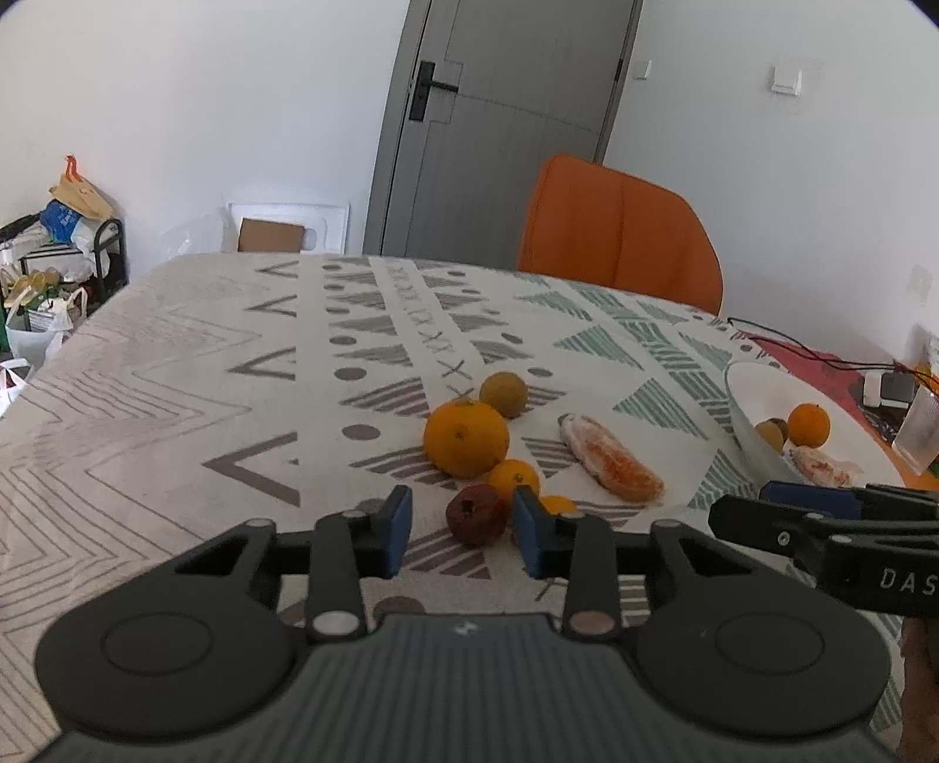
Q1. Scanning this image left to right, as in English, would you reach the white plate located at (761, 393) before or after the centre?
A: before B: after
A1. B

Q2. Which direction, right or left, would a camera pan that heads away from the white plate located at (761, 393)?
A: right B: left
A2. B

